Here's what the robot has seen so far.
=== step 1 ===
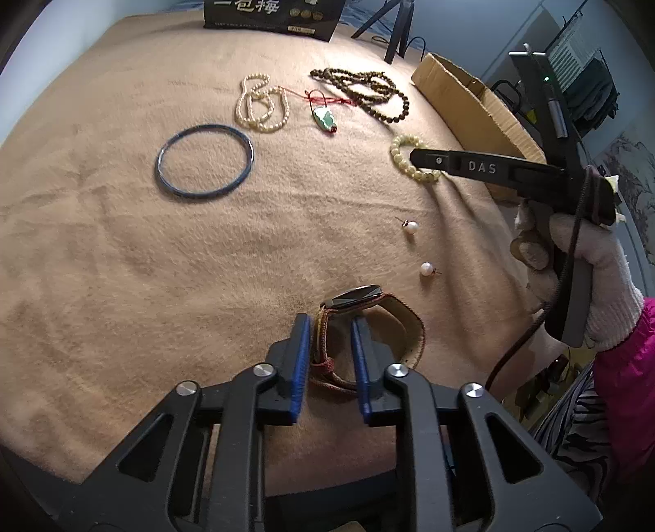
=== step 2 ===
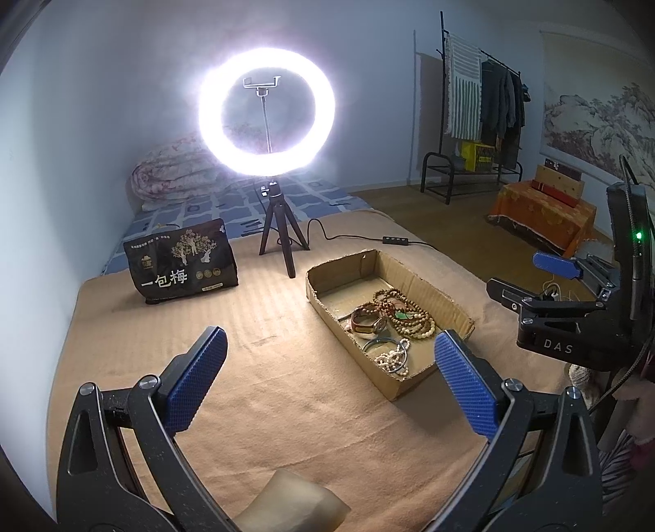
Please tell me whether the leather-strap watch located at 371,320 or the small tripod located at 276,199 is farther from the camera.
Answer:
the small tripod
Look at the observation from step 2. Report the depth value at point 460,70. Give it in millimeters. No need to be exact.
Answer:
1403 mm
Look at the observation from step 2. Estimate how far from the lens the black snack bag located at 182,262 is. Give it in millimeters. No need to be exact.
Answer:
454 mm
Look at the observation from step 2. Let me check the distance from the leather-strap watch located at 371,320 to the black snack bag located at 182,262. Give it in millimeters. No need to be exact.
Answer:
385 mm
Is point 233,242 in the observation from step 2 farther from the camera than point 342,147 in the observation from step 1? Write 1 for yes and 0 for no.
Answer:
1
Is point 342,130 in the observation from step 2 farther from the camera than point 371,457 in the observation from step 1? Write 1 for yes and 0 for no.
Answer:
1
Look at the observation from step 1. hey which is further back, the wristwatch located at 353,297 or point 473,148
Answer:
point 473,148
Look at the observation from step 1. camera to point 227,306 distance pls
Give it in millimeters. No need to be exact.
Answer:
116 mm
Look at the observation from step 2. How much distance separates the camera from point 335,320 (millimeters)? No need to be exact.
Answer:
345 mm
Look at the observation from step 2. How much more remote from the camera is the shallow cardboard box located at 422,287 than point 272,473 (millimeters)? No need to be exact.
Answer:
209 mm
